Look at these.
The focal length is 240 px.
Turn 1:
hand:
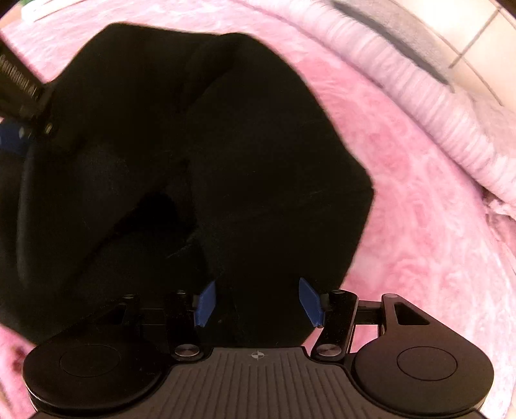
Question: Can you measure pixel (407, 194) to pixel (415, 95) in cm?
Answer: ~29.6 cm

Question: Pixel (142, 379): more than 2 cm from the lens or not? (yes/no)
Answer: yes

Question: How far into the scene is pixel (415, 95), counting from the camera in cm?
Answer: ~40.2 cm

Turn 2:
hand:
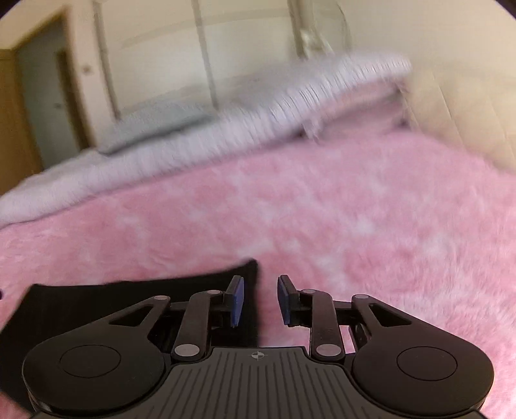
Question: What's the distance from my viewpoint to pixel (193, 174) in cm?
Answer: ~66.0 cm

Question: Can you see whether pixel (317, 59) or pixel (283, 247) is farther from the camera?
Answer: pixel (317, 59)

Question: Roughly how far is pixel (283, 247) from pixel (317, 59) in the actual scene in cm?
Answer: ~81.2 cm

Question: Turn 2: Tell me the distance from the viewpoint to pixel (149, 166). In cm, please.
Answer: ~66.5 cm

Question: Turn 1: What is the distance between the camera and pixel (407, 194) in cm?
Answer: ~31.8 cm

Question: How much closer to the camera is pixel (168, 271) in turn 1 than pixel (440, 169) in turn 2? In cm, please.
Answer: 26.3 cm

